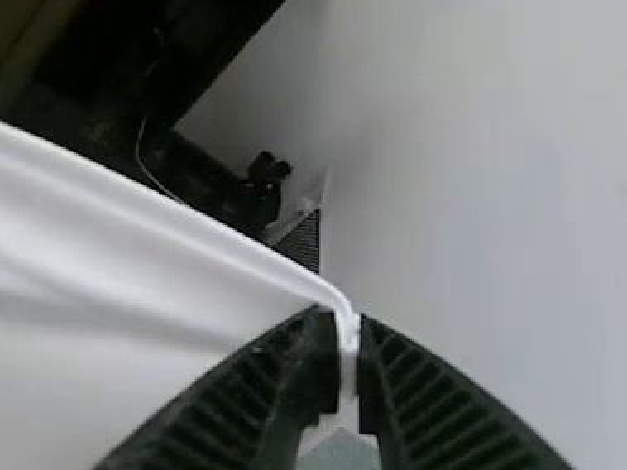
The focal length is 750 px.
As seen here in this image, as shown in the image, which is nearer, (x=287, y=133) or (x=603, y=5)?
(x=603, y=5)

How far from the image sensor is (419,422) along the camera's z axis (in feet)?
0.338

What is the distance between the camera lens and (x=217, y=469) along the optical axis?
94 millimetres

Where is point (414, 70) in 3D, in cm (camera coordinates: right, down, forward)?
(14.6, -24.0, 107.7)

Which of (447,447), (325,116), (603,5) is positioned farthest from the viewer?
(325,116)

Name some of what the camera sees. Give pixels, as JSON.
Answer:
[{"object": "white shirt", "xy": [17, 321]}]

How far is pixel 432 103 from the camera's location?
1.012 metres

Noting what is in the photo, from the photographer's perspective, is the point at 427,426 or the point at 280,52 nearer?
the point at 427,426

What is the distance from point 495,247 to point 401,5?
1.728 ft

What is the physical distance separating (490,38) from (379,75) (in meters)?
0.251

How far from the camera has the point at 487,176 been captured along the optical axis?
85.8 cm

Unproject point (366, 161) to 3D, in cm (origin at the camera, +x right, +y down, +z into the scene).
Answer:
(7.9, -11.0, 111.7)

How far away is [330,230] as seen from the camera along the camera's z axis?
1141 mm

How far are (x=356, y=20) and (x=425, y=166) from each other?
420 mm

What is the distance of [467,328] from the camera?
2.620 ft

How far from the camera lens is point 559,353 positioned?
2.218 ft

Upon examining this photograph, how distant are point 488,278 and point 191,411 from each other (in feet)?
2.360

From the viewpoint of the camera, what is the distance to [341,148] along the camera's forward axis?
3.934ft
